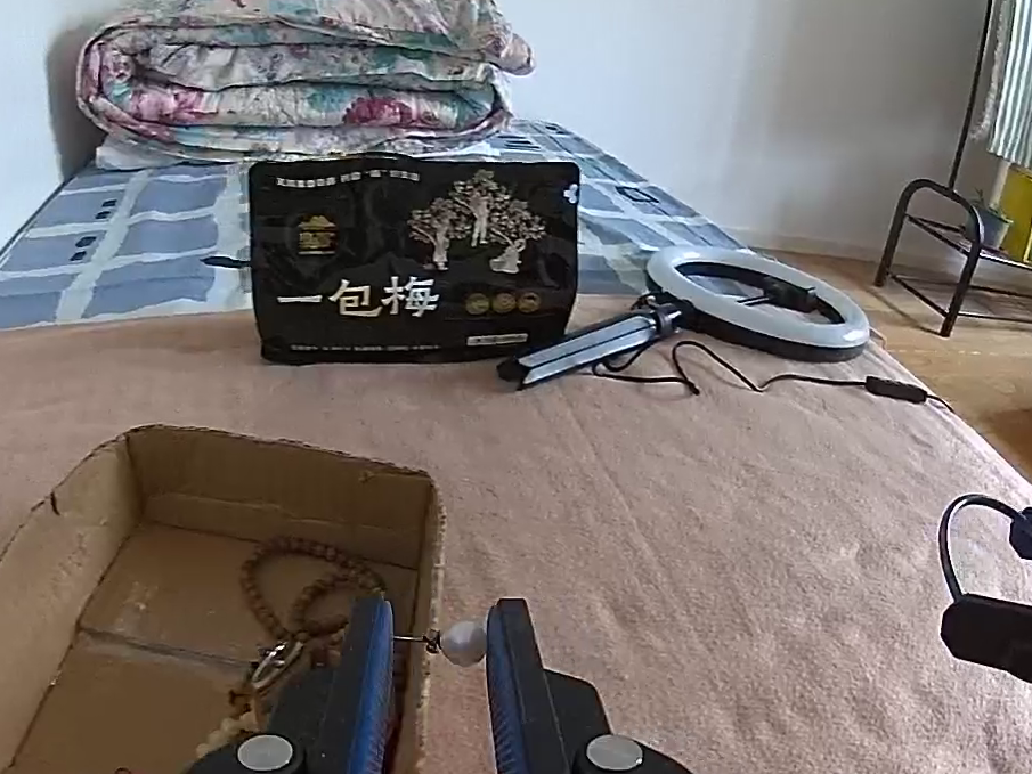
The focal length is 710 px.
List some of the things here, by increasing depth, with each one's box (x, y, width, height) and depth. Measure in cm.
- black snack bag: [249, 156, 331, 208], 48.5 cm
- white ring light: [647, 247, 223, 114], 59.1 cm

